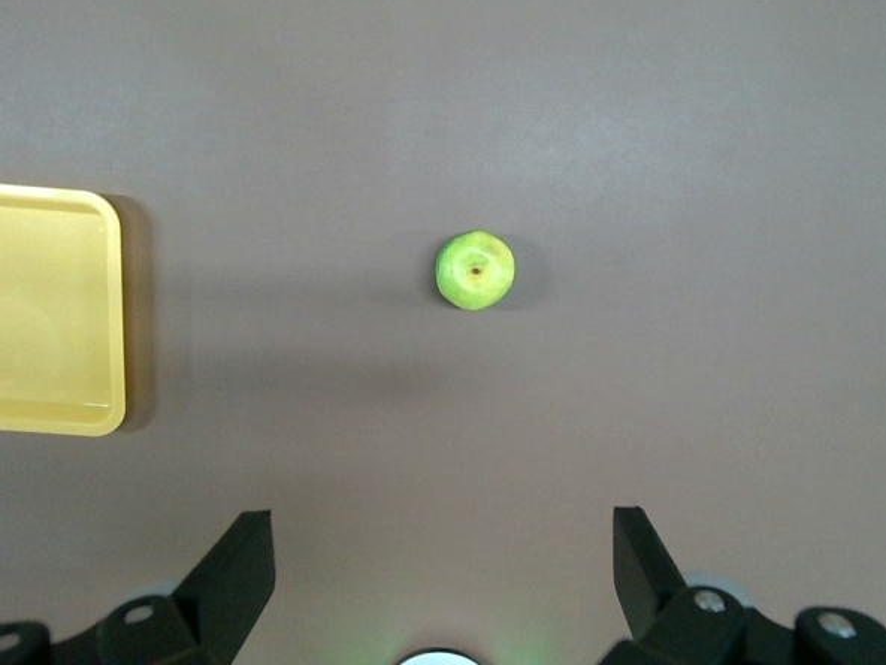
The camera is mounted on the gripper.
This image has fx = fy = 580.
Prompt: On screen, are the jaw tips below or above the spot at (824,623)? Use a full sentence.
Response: In the image, the jaw tips are above the spot at (824,623).

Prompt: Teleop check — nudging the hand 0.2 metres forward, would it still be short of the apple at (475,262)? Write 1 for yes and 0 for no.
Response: 1

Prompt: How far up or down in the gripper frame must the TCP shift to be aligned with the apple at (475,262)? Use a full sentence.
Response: In the wrist camera image, the vertical offset of the apple at (475,262) from the gripper's pointing line is 0.058 metres up.

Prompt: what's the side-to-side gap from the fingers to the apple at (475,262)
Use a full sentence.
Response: Taken left-right from the claw, the apple at (475,262) is located 0.009 metres to the right.

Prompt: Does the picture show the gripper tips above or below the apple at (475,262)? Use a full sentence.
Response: In the picture, the gripper tips are below the apple at (475,262).

